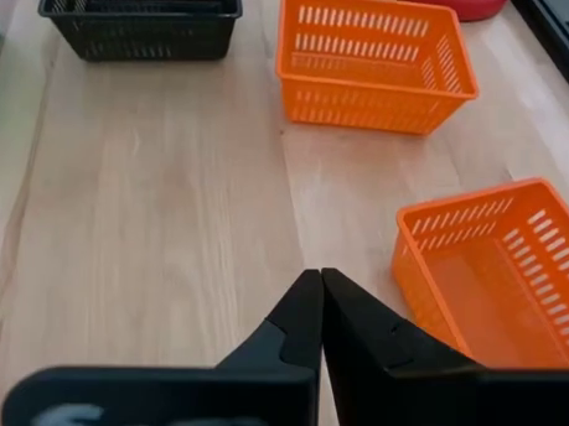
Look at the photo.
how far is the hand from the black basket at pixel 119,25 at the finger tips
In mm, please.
299

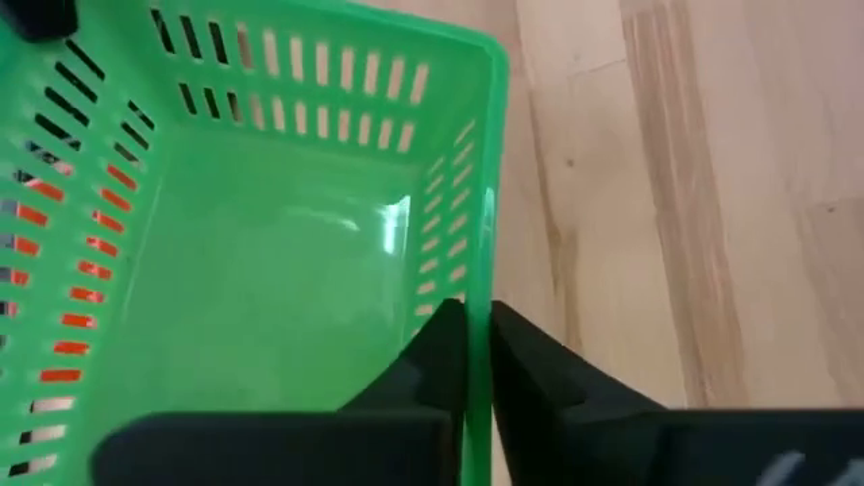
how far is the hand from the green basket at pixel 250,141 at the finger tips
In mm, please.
127

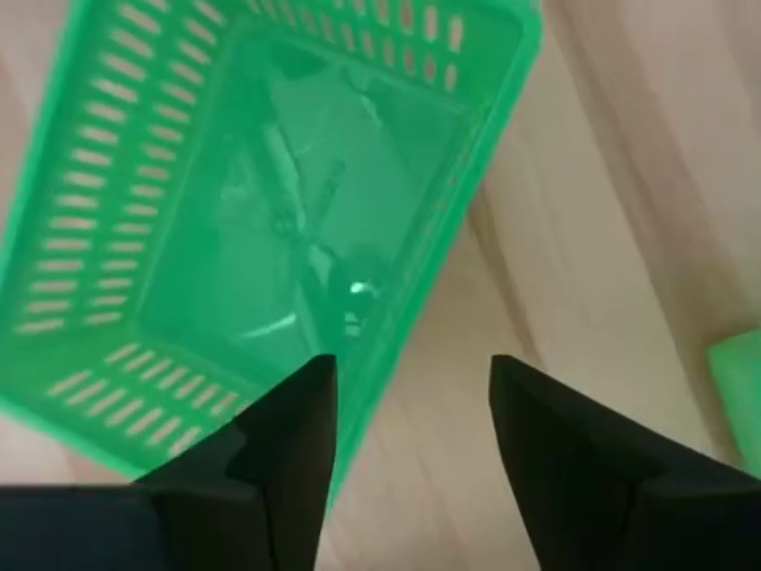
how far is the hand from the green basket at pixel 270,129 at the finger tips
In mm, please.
117

